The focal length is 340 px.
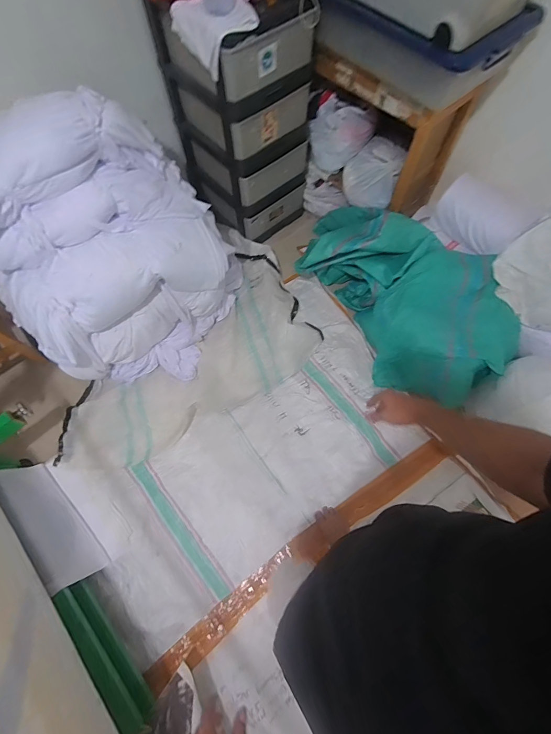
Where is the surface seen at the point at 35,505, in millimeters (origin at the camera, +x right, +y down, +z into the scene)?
(-882, 512, 1268)

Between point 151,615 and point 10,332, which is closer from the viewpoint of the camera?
point 151,615

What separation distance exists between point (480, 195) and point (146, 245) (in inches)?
49.88

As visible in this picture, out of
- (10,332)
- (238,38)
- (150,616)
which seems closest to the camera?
(238,38)

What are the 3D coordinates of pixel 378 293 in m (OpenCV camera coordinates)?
(0.426, -0.303, 1.427)

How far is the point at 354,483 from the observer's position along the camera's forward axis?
1370 mm

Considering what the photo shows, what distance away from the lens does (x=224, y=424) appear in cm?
147.5

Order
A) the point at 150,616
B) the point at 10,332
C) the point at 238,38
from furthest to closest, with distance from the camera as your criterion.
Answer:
the point at 10,332 → the point at 150,616 → the point at 238,38

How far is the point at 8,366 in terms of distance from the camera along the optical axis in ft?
5.343

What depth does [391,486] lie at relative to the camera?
4.346ft

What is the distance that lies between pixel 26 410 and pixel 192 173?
4.503ft

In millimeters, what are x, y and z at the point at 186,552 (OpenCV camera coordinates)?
(-336, 696, 1294)

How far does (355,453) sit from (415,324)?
0.571 metres

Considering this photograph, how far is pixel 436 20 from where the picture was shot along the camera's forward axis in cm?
92.9

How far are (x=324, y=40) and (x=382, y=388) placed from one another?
4.279 ft

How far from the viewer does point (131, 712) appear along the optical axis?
0.913 m

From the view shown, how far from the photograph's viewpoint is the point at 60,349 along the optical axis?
1236 mm

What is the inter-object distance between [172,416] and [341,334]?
84.6 centimetres

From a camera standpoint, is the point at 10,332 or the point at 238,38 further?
the point at 10,332

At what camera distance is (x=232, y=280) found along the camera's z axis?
1.603m

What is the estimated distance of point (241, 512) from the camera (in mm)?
1343

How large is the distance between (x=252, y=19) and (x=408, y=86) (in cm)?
52.6
